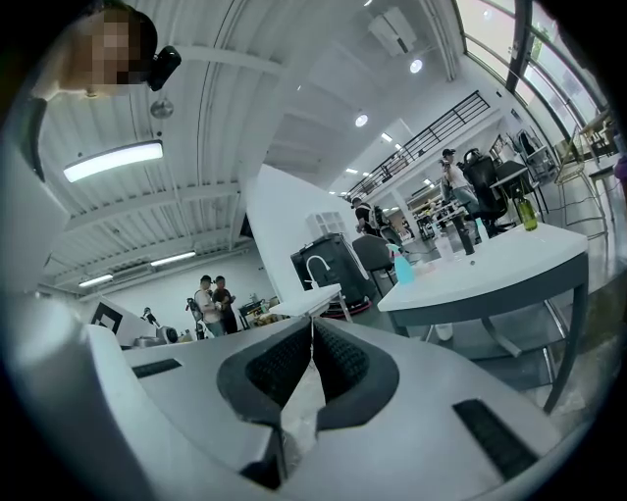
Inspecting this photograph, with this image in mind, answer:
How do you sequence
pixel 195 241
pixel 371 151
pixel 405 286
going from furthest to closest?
pixel 371 151 → pixel 195 241 → pixel 405 286

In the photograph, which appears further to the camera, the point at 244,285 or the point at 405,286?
the point at 244,285

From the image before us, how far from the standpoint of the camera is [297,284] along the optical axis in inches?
72.60

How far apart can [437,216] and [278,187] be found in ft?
17.266

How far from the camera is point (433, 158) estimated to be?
3751mm

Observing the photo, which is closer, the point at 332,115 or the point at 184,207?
the point at 184,207

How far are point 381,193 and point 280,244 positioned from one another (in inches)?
213.16

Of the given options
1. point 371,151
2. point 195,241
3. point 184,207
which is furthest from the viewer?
point 371,151

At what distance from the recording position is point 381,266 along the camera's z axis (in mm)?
1538

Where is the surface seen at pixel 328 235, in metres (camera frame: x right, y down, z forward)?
(0.180, -0.180, 1.797)

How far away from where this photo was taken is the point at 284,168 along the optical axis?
19.466 feet

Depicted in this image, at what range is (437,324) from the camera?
14.30 inches

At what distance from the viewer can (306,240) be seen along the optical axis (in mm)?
3186

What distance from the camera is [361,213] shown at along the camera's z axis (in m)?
2.477

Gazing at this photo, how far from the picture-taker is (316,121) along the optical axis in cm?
426.5

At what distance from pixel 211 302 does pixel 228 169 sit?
7.259 feet

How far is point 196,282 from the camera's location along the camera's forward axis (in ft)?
12.127

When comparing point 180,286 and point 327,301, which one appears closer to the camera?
point 327,301

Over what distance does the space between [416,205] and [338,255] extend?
522.0 centimetres

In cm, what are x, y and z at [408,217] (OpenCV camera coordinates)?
(362.6, -126.1, 499.6)

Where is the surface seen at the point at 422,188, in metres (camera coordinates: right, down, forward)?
(4.161, -2.348, 4.646)

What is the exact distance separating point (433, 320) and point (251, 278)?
4.720 metres

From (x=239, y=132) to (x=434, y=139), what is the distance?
5.798 m
